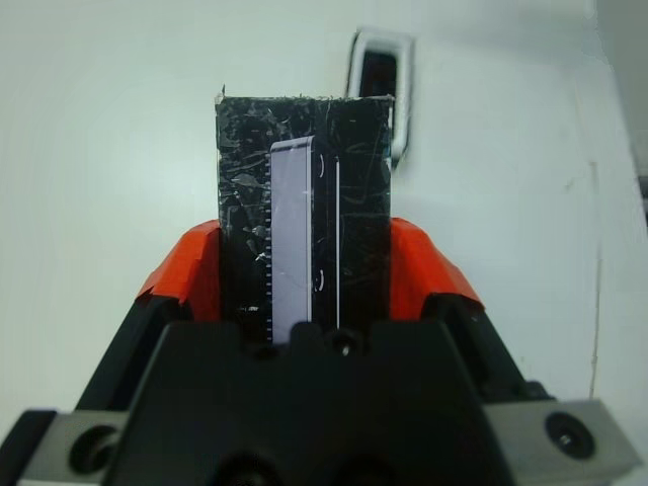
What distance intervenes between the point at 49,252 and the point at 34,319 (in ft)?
0.157

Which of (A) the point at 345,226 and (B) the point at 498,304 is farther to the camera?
(B) the point at 498,304

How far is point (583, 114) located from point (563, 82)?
3.8 cm

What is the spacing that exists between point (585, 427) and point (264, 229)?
0.305ft

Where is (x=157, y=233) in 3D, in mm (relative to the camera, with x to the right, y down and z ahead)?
(-111, -16, 230)

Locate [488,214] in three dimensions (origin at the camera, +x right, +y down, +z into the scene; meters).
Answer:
(0.146, -0.032, 0.243)

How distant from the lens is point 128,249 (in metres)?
0.225

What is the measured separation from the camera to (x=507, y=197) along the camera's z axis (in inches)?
9.76

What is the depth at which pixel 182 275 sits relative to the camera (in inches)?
3.43

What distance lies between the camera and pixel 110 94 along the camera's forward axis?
0.254 metres

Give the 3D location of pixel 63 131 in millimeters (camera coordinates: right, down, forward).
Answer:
(-194, -99, 242)

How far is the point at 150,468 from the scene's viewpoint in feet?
0.132

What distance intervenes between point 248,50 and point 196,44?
47 mm

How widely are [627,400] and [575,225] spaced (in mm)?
132

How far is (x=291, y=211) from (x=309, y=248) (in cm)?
1.5

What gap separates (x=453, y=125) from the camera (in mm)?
266

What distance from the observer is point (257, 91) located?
0.267 metres

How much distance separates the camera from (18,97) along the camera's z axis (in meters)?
0.245

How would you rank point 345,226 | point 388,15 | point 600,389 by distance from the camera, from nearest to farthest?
1. point 345,226
2. point 600,389
3. point 388,15

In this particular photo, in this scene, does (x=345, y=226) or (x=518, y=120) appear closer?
(x=345, y=226)

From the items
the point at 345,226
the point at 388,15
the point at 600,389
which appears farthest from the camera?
the point at 388,15

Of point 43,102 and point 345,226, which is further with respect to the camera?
point 43,102

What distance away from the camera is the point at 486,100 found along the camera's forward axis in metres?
0.275
